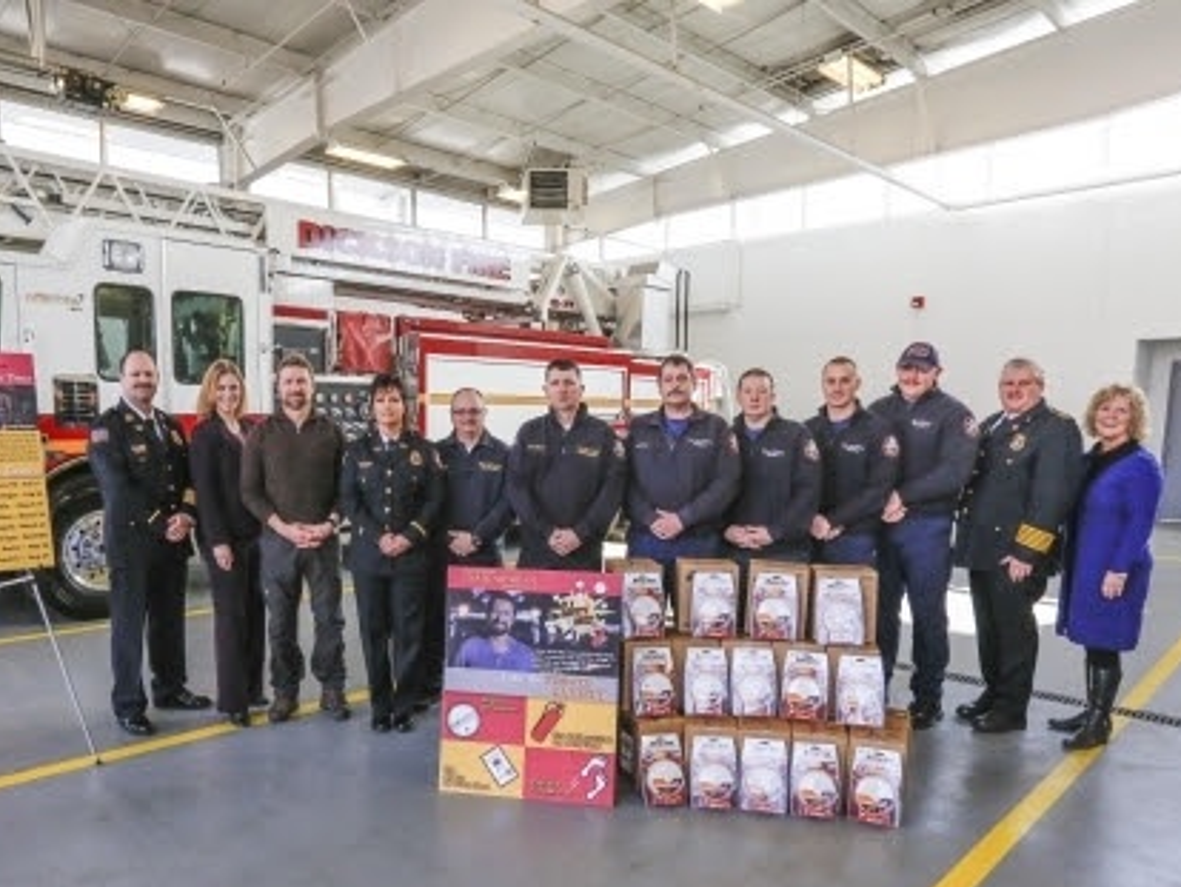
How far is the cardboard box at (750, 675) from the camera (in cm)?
353.7
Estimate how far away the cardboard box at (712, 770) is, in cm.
342.2
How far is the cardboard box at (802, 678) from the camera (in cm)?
351.4
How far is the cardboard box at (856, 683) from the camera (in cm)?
345.3
